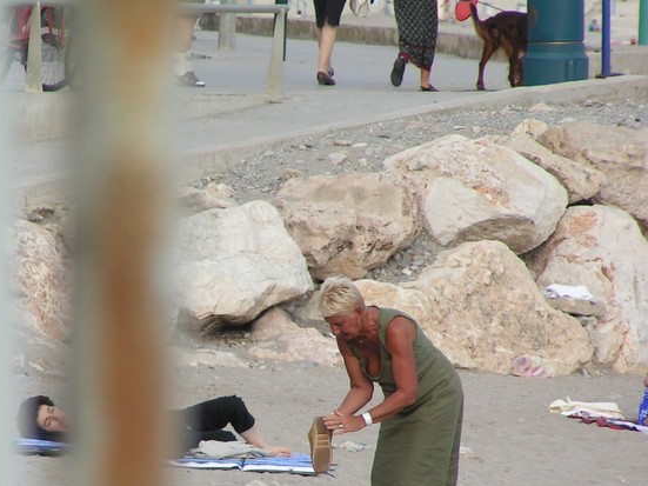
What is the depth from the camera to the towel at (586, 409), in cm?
5150.0
